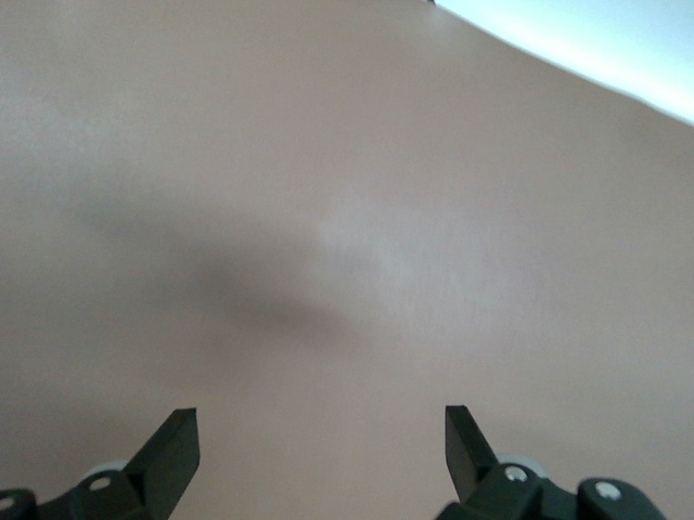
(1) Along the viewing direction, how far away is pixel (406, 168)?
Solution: ~37.9 cm
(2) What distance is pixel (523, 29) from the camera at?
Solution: ~38.6 cm
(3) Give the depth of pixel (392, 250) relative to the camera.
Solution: ~38.0 cm
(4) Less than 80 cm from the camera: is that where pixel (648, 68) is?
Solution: Yep
